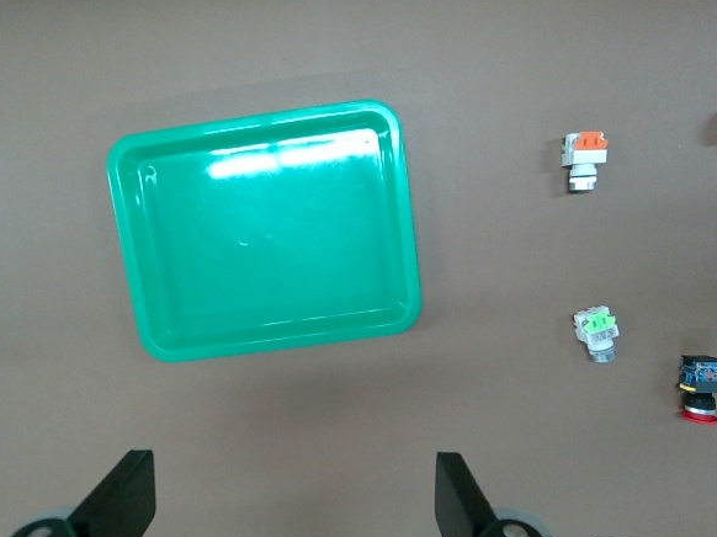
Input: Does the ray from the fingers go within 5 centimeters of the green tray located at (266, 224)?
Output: no
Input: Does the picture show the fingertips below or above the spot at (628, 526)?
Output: above
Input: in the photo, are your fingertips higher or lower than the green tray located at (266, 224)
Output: lower
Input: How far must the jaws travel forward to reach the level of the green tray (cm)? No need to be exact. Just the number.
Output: 41
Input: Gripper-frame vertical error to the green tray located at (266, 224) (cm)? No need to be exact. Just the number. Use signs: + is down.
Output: -9
